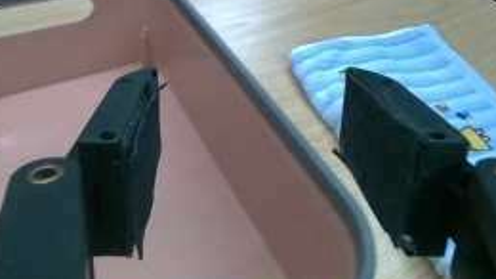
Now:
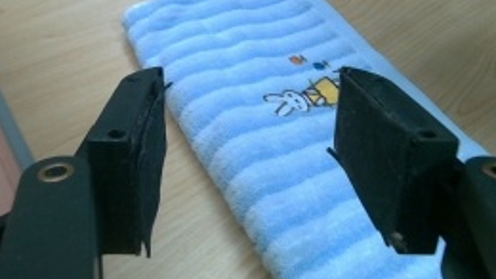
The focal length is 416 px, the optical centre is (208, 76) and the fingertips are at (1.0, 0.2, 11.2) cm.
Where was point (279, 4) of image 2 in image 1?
[420, 58]
